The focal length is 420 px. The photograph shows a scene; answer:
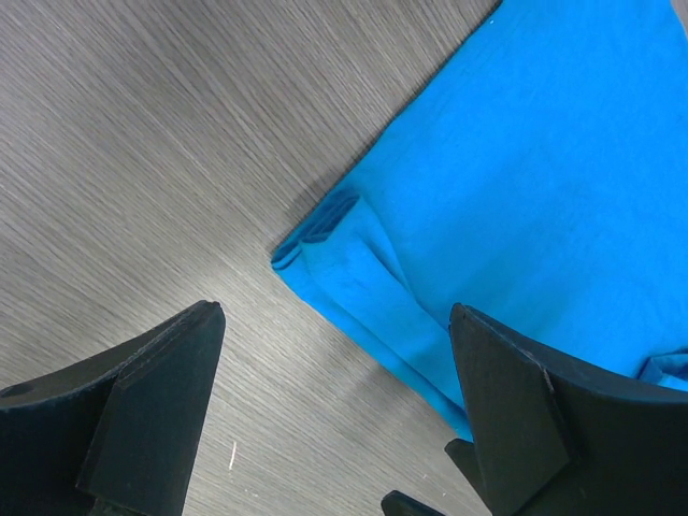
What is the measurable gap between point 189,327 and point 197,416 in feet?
0.092

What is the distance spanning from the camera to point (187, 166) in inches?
9.16

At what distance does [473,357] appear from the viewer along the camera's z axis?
123 mm

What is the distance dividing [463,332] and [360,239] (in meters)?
0.132

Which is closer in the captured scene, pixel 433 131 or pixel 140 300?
pixel 140 300

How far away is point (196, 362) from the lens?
0.121 m

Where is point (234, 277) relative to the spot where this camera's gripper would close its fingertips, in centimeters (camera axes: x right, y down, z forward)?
(-6.4, -0.7, 11.0)

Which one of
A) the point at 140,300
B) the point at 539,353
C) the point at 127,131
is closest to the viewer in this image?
the point at 539,353

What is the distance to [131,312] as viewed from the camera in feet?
0.808

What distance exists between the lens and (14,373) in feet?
0.775

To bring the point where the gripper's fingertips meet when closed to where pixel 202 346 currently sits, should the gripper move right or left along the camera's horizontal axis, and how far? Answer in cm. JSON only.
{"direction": "left", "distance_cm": 3.9}

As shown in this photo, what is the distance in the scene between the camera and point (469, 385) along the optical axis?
12.7 cm

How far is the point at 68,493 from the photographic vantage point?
6.8cm

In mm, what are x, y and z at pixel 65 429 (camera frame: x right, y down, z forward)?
(-43, 26, 64)

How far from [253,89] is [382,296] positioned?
0.483ft

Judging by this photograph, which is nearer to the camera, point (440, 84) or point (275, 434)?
point (440, 84)

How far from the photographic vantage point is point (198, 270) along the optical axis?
0.825 ft

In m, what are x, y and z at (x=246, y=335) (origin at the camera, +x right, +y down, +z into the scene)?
(-0.064, 0.049, 0.273)

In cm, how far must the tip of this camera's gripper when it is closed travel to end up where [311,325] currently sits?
13.9

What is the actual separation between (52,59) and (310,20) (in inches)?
5.11

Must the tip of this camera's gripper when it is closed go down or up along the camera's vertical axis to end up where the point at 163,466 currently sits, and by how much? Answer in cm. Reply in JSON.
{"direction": "down", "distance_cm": 3.1}

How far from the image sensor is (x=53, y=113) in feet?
0.678

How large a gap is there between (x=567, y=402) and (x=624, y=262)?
1.134 ft

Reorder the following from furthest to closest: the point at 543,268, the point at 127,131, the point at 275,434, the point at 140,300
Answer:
the point at 543,268
the point at 275,434
the point at 140,300
the point at 127,131

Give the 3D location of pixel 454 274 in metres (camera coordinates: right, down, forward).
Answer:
(0.079, 0.010, 0.306)

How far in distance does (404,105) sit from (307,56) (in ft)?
0.215

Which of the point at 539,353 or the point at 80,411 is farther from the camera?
the point at 539,353
